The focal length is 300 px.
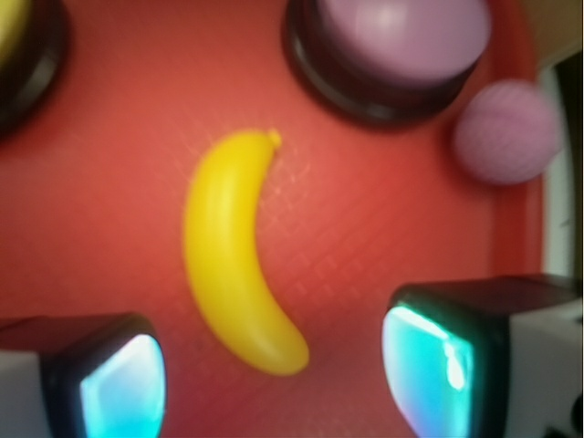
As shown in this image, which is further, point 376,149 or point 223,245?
point 376,149

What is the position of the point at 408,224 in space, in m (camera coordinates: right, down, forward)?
(0.058, 0.000, 0.131)

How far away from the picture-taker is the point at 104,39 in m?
0.120

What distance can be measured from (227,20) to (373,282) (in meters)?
0.131

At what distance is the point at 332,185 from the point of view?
5.05 inches

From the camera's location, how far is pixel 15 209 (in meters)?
0.111

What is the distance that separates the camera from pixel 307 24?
0.115 meters

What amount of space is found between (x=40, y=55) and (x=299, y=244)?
124 millimetres

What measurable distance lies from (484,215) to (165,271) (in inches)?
5.68

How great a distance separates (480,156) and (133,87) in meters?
0.143

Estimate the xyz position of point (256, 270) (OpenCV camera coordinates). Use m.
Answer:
(-0.007, 0.016, 0.101)

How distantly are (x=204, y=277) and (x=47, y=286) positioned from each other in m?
0.066

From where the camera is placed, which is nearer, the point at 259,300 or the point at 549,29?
the point at 259,300

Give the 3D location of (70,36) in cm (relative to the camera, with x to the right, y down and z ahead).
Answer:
(-8.8, -8.0, 11.8)

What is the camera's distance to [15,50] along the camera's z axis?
9.4 cm

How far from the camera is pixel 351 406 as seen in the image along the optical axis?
0.404 ft

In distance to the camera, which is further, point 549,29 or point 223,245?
point 549,29

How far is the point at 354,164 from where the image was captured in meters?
0.130

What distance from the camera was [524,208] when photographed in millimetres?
125

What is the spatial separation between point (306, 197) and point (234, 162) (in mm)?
36

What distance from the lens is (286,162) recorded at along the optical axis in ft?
0.414
